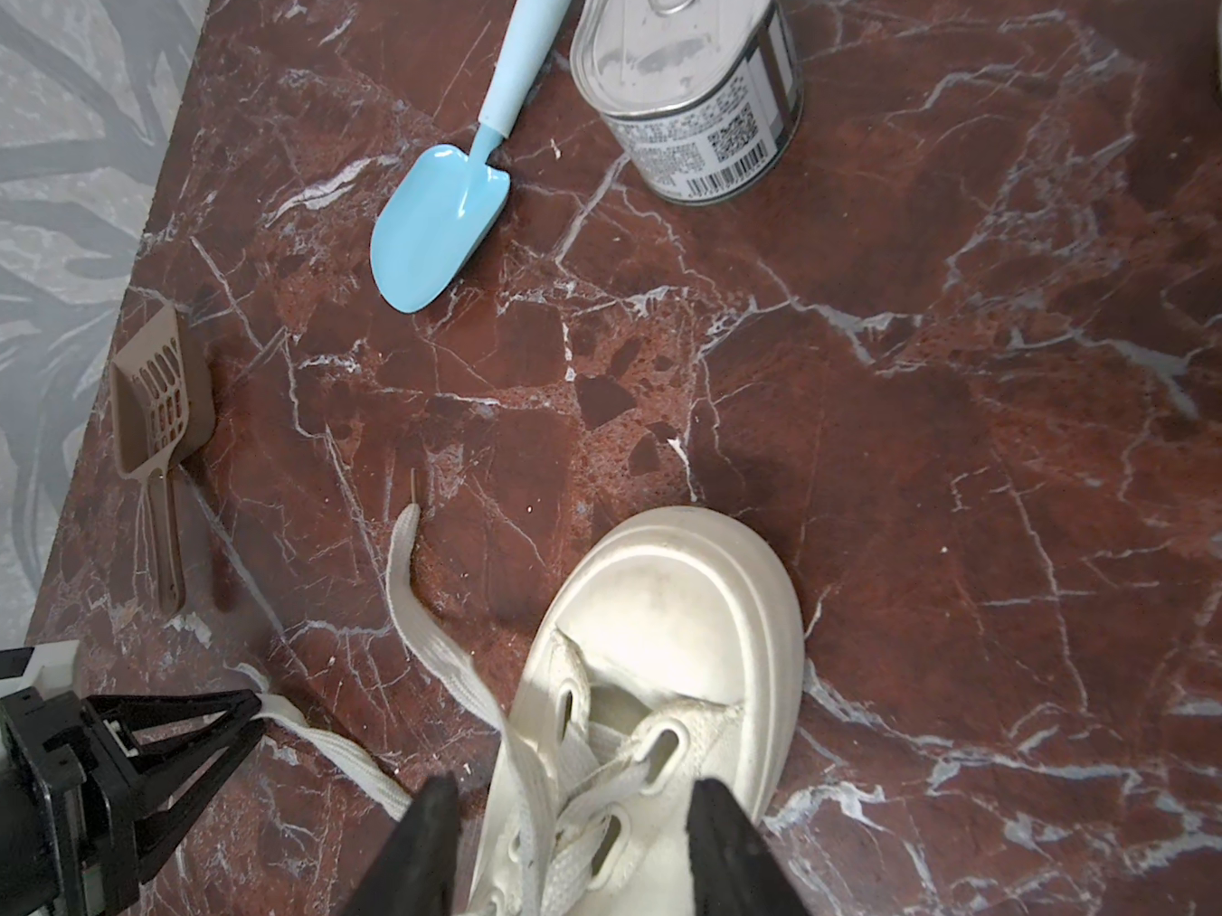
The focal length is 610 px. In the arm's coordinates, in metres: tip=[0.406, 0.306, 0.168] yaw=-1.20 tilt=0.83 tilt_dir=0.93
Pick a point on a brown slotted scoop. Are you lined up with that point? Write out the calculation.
Brown slotted scoop: at (161, 392)
Spot straight below the gripper: (739, 698)
Gap right in the picture ≈ -0.398 m
Gap up in the picture ≈ 0.162 m
Picture right, in the arm's axes = (cos(yaw), sin(yaw)) = (cos(-1.20), sin(-1.20)) = (0.362, -0.932)
Picture up, in the arm's axes = (-sin(yaw), cos(yaw)) = (0.932, 0.362)
Move = gap right × picture right + gap up × picture up = -0.398 × (0.362, -0.932) + 0.162 × (0.932, 0.362) = (0.007, 0.430) m
Goal = tip + move = (0.406, 0.306) + (0.007, 0.430) = (0.413, 0.736) m
Length of the move = √(0.007² + 0.430²) = 0.430 m
Lined up (within 0.02 m)? 0.430 ≥ 0.02, so no
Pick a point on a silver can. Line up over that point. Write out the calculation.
Silver can: at (680, 53)
Spot straight below the gripper: (739, 698)
Gap right in the picture ≈ -0.002 m
Gap up in the picture ≈ 0.202 m
Picture right, in the arm's axes = (cos(yaw), sin(yaw)) = (cos(-1.20), sin(-1.20)) = (0.362, -0.932)
Picture up, in the arm's axes = (-sin(yaw), cos(yaw)) = (0.932, 0.362)
Move = gap right × picture right + gap up × picture up = -0.002 × (0.362, -0.932) + 0.202 × (0.932, 0.362) = (0.188, 0.075) m
Goal = tip + move = (0.406, 0.306) + (0.188, 0.075) = (0.594, 0.381) m
Length of the move = √(0.188² + 0.075²) = 0.202 m
Lined up to begin with (within 0.02 m)? 0.202 ≥ 0.02, so no
